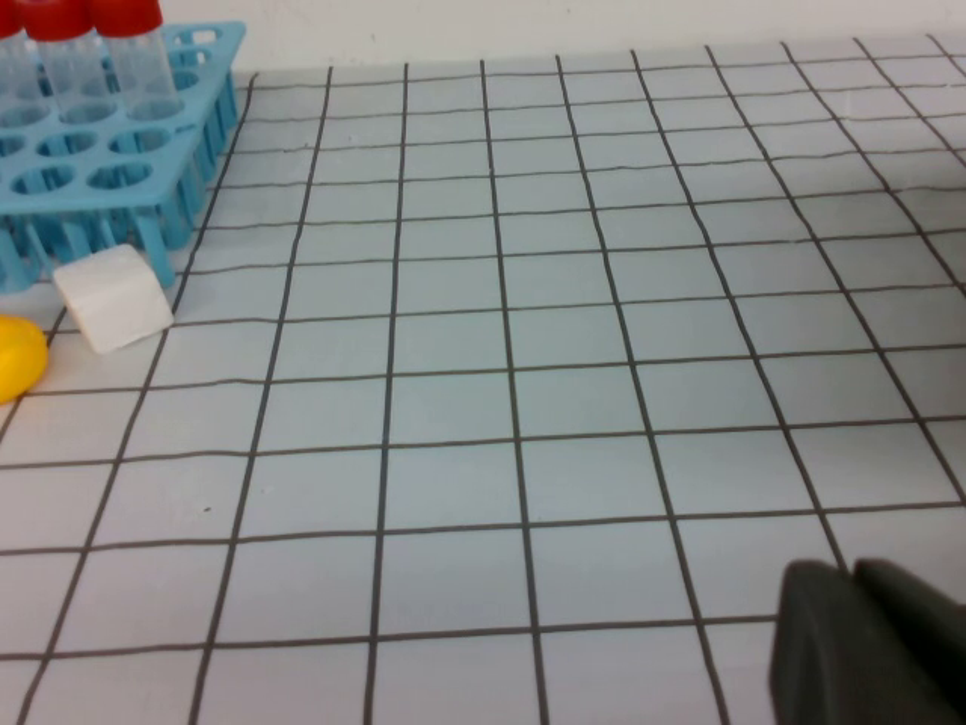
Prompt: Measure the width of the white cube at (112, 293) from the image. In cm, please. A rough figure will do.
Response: Approx. 3 cm.

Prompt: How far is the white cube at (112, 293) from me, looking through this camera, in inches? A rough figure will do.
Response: Approx. 14 in.

